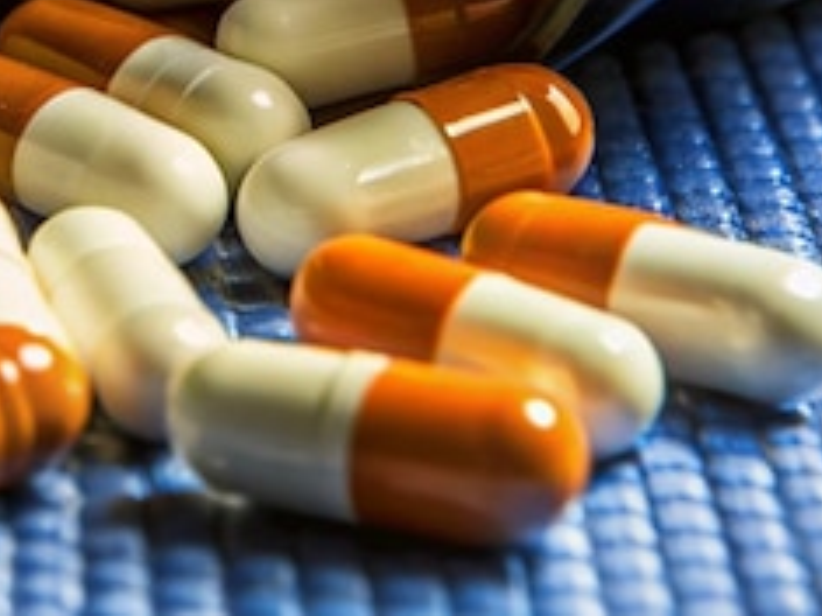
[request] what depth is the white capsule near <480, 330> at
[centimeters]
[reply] 23.1
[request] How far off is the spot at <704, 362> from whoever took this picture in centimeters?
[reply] 23.5
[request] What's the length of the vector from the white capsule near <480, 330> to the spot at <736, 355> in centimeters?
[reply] 1.3
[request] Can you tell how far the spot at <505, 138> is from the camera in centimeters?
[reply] 24.7
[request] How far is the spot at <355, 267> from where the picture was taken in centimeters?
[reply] 23.6
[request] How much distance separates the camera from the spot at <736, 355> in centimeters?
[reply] 23.4
